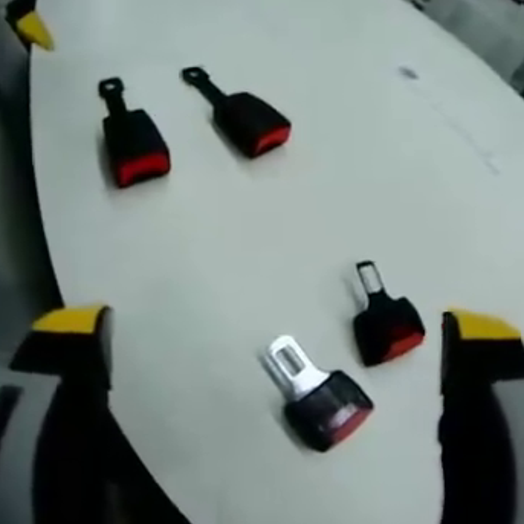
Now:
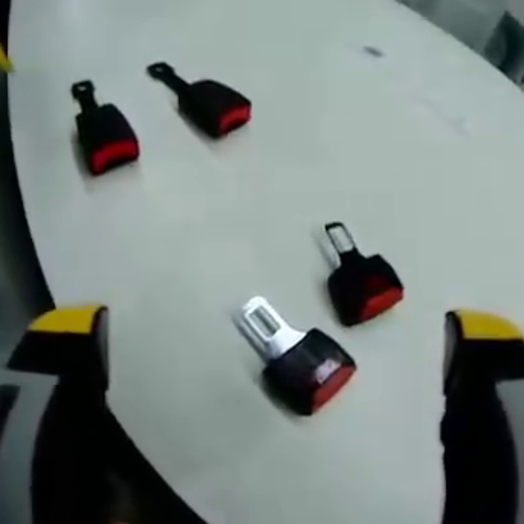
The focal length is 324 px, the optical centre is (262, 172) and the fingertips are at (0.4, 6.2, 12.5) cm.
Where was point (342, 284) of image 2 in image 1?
[368, 326]
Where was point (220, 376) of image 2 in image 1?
[239, 409]
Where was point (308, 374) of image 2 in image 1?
[329, 415]
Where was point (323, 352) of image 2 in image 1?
[345, 394]
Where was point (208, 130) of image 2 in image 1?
[243, 148]
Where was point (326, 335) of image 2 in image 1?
[348, 376]
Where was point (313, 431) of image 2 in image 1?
[327, 466]
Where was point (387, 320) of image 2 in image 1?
[407, 362]
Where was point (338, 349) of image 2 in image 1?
[358, 390]
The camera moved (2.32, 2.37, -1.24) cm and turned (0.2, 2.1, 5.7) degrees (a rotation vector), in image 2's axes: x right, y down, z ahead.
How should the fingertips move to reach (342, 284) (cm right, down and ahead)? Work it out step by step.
Same point in image 1: (368, 326)
Lens distortion: too large to triangulate
Estimated depth ≈ 22.6 cm
Right of the camera ≈ 6.0 cm
Down from the camera ≈ 8.4 cm
From the fingertips = (right, down, depth) - fingertips = (6.0, 8.4, 22.6) - (0.4, 6.2, 12.5) = (5.6, 2.2, 10.1) cm
Between the fingers? no
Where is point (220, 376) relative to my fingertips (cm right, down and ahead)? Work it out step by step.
Same point in image 1: (239, 409)
Lens distortion: too large to triangulate
Estimated depth ≈ 18.1 cm
Right of the camera ≈ -2.8 cm
Down from the camera ≈ 13.5 cm
From the fingertips = (right, down, depth) - fingertips = (-2.8, 13.5, 18.1) - (0.4, 6.2, 12.5) = (-3.2, 7.3, 5.6) cm
Between the fingers? no
